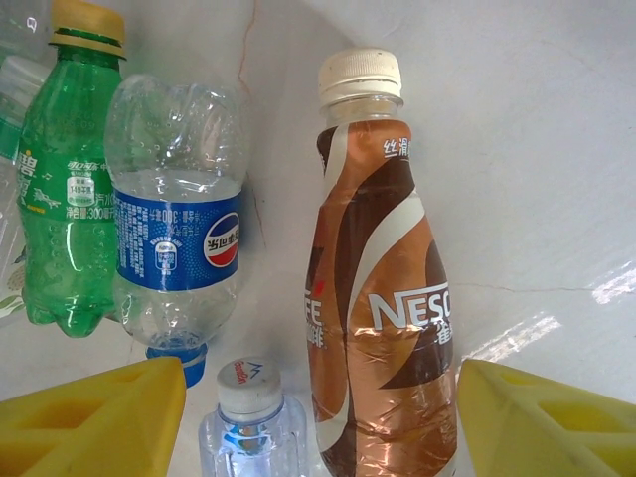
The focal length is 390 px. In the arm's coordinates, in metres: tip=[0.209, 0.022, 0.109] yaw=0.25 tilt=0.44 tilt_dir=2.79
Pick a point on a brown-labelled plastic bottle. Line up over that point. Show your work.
Brown-labelled plastic bottle: pixel (382, 299)
Going straight down, the gripper lands at: (358, 324)
Offset right in the image ~ 0.006 m
Offset up in the image ~ 0.009 m
Image right, in the arm's axes = (cos(yaw), sin(yaw)) = (cos(0.25), sin(0.25)) = (0.969, 0.247)
Image up, in the arm's axes = (-sin(yaw), cos(yaw)) = (-0.247, 0.969)
Move = offset right * image right + offset up * image up = 0.006 * (0.969, 0.247) + 0.009 * (-0.247, 0.969) = (0.004, 0.010) m
Target = tip + move = (0.209, 0.022) + (0.004, 0.010) = (0.213, 0.032) m
Distance to move = sqrt(0.004**2 + 0.010**2) = 0.011 m
Lined up already (within 0.02 m)? 0.011 < 0.02, so yes
